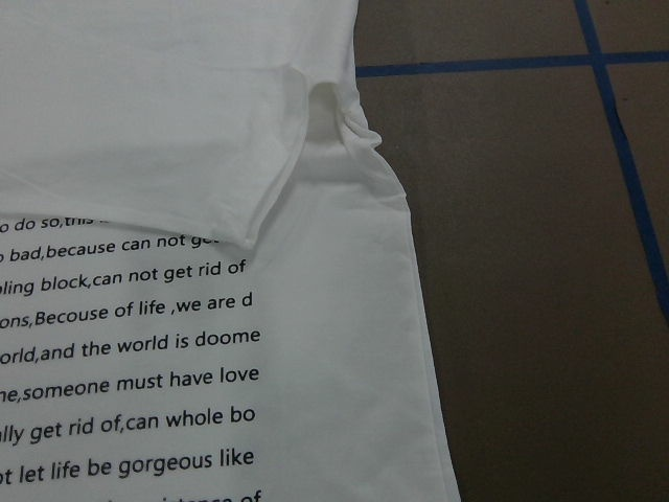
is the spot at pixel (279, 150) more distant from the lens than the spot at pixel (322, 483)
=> Yes.
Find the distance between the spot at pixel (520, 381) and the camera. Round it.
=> 0.28 m.
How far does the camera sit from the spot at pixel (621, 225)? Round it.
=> 0.31 m.
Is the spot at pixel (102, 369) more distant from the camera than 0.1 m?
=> Yes.
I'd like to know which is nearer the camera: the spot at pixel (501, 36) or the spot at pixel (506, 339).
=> The spot at pixel (506, 339).
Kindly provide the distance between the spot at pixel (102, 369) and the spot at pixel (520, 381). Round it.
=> 0.25 m.
